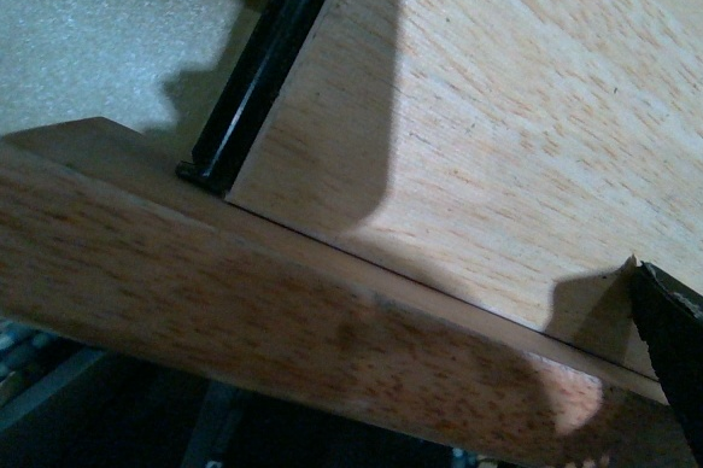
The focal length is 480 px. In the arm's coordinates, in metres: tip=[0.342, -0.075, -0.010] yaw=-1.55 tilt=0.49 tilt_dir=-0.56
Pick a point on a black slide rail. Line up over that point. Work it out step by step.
Black slide rail: at (283, 23)
Going straight down, the gripper lands at: (427, 286)
Gap right in the image ≈ -0.032 m
Gap up in the image ≈ 0.049 m
Image right, in the arm's axes = (cos(yaw), sin(yaw)) = (cos(-1.55), sin(-1.55)) = (0.021, -1.000)
Image up, in the arm's axes = (-sin(yaw), cos(yaw)) = (1.000, 0.021)
Move = gap right × image right + gap up × image up = -0.032 × (0.021, -1.000) + 0.049 × (1.000, 0.021) = (0.048, 0.033) m
Target = tip + move = (0.342, -0.075) + (0.048, 0.033) = (0.390, -0.042) m
Distance to move = √(0.048² + 0.033²) = 0.058 m
Lined up to begin with (within 0.02 m)? 0.058 ≥ 0.02, so no
